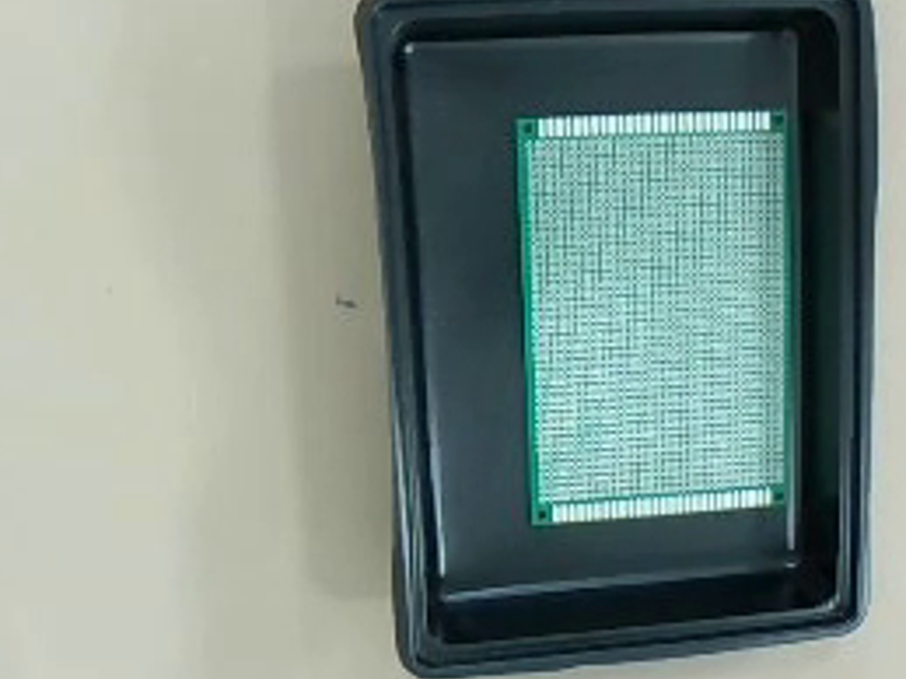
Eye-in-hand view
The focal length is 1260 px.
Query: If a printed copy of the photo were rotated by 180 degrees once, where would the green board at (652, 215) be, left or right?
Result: left
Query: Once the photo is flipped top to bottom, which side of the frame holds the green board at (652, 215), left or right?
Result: right
